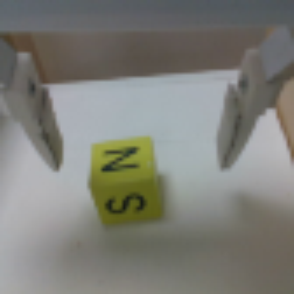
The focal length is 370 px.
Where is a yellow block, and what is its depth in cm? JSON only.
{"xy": [131, 180], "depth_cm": 19.1}
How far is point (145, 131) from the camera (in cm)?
27.6
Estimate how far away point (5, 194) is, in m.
0.247
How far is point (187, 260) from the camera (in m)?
0.194
